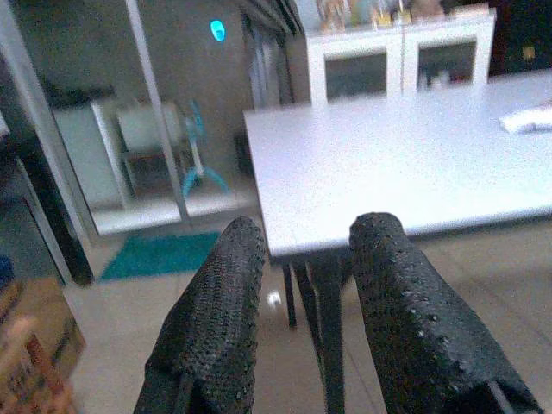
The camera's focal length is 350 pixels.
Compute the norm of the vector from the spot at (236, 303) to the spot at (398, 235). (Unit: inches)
1.6 inches
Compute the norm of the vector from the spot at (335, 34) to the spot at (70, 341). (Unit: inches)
50.6 inches
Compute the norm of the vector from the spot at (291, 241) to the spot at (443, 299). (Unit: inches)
10.0 inches
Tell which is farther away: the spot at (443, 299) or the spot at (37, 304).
the spot at (37, 304)
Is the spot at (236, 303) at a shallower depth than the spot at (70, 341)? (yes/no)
yes
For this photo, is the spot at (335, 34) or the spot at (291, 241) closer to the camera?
the spot at (291, 241)
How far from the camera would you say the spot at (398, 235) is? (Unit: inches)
3.2 inches
